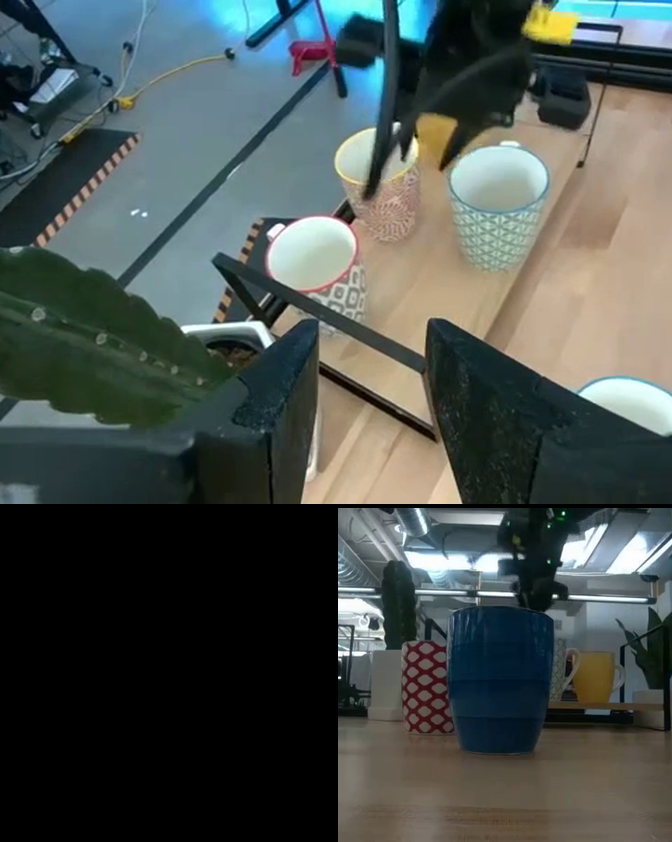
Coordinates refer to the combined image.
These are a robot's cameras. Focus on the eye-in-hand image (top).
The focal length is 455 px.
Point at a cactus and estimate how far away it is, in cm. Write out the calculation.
Position in the image: (60, 330)
Edge pixels: (44, 401), (95, 269)
Size in the image = √((95 − 44)² + (401 − 269)²) = 142 px
Physical size ≈ 6.8 cm
Depth = focal length × physical size / size in the image = 455 × 6.8 / 142 = 21.8 cm
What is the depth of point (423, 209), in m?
0.56
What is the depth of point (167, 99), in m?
2.83
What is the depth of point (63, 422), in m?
1.56
